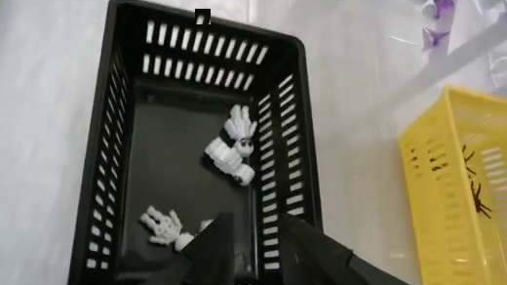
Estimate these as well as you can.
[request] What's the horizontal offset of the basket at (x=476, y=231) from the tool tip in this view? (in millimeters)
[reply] Around 137 mm to the right.
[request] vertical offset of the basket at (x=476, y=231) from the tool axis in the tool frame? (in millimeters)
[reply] It's 41 mm down in the gripper's frame.
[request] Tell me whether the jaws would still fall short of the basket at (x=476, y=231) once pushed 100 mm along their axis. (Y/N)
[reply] N
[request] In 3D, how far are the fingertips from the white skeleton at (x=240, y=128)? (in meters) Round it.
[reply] The white skeleton at (x=240, y=128) is 0.11 m away.
